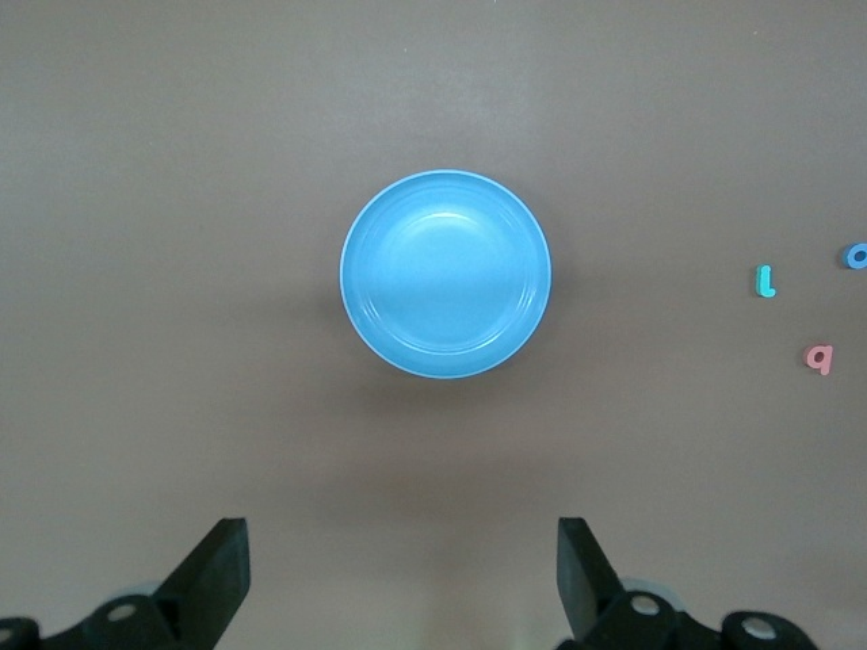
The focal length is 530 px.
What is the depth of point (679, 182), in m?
0.49
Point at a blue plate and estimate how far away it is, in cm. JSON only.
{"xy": [447, 260], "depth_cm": 50.4}
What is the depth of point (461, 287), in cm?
51.1
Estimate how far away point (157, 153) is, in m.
0.48
